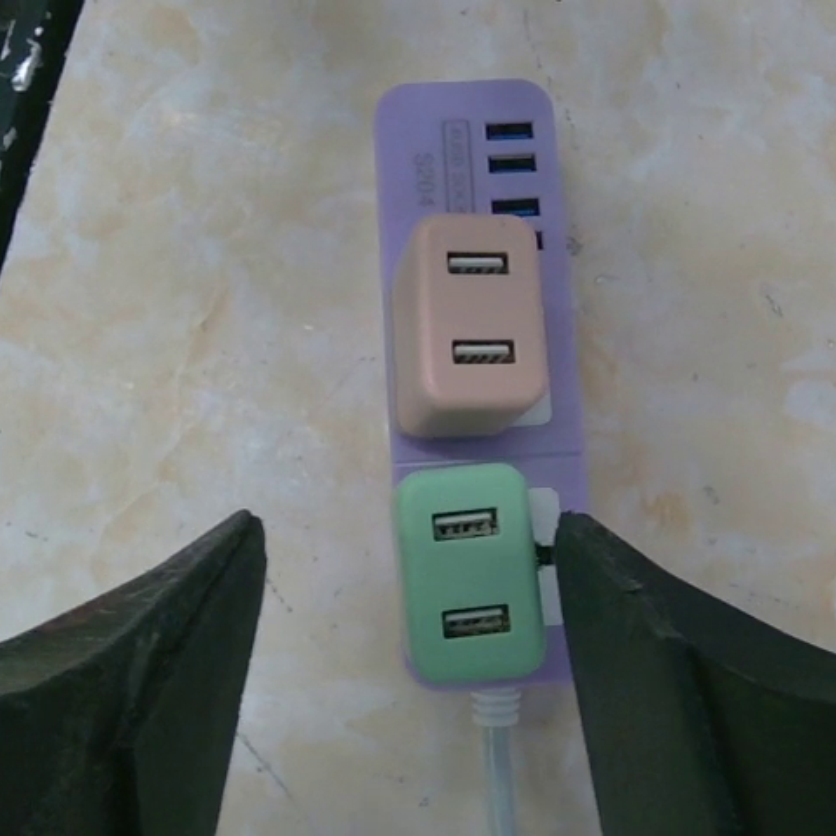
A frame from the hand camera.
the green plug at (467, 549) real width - 2.5 centimetres
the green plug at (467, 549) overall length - 3.9 centimetres
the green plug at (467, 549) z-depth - 14.0 centimetres
